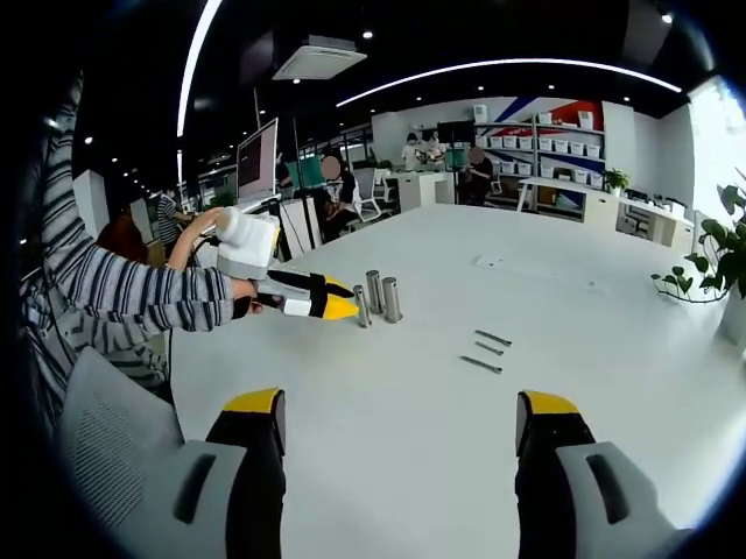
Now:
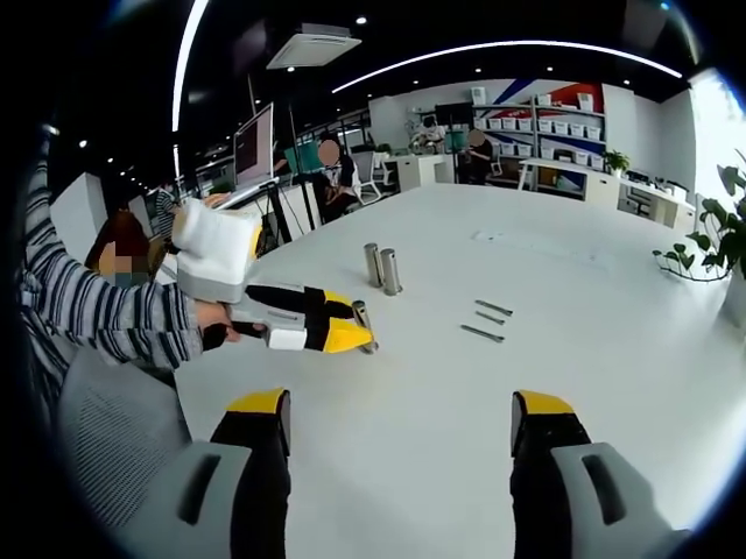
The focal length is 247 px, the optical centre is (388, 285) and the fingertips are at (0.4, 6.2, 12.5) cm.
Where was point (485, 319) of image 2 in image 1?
[484, 349]
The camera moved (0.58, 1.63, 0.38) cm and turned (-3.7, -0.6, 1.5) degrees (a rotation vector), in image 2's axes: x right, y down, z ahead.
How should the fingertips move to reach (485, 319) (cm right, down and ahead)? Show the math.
Match in image 1: (484, 349)
Lens distortion: too large to triangulate
Depth by eye ≈ 28.1 cm
Right of the camera ≈ 11.7 cm
Down from the camera ≈ 4.1 cm
From the fingertips = (right, down, depth) - fingertips = (11.7, 4.1, 28.1) - (0.4, 6.2, 12.5) = (11.3, -2.1, 15.6) cm
Between the fingers? no
